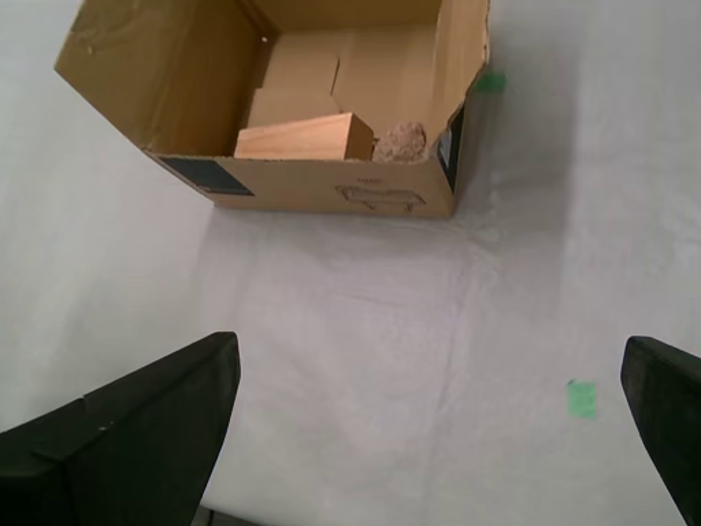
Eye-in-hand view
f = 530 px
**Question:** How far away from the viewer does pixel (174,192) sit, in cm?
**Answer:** around 54.4 cm

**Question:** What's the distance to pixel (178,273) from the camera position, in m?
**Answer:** around 0.511 m

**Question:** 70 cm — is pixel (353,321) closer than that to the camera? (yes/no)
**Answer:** yes

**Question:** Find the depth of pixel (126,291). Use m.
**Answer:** around 0.525 m

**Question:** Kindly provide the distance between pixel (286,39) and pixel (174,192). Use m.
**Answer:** around 0.196 m

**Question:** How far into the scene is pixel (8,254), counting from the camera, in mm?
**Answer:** around 595 mm

